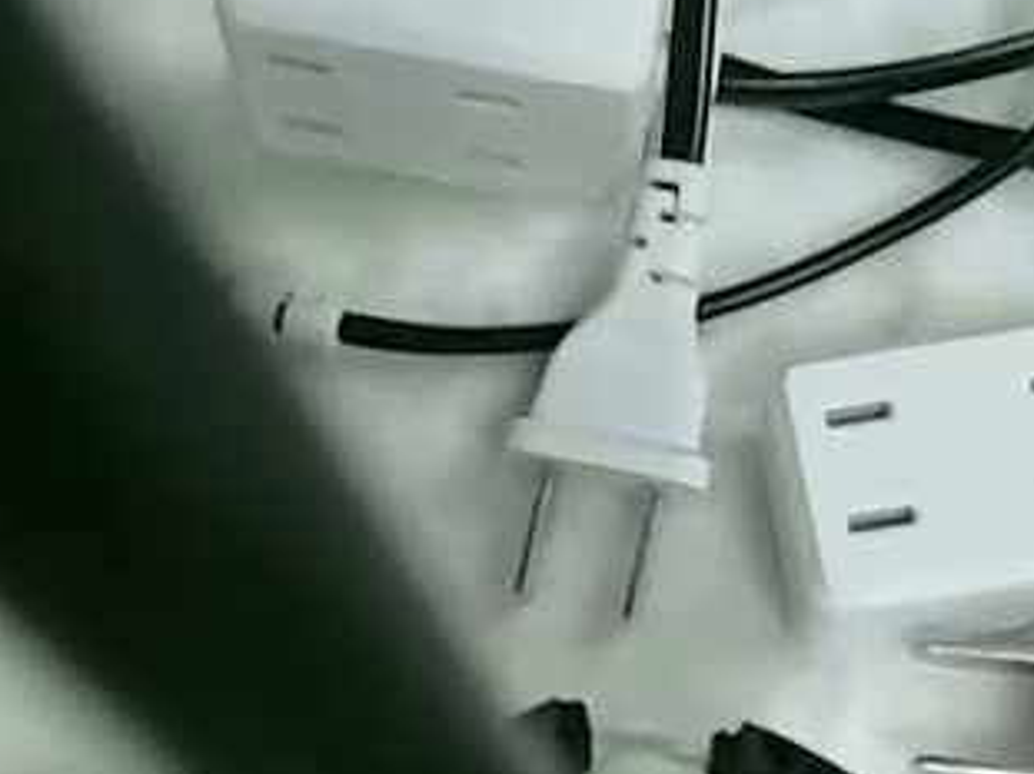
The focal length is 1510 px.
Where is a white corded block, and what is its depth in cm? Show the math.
Location: (410, 34)
Edges: (220, 1), (651, 83)
Apparent size = √((651 - 220)² + (83 - 1)²) = 439 px
True size ≈ 4.7 cm
Depth = focal length · true size / apparent size = 1510 · 4.7 / 439 = 16.2 cm
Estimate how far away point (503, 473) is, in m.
0.176
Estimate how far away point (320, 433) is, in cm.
18.0
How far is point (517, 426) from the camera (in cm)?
16.4
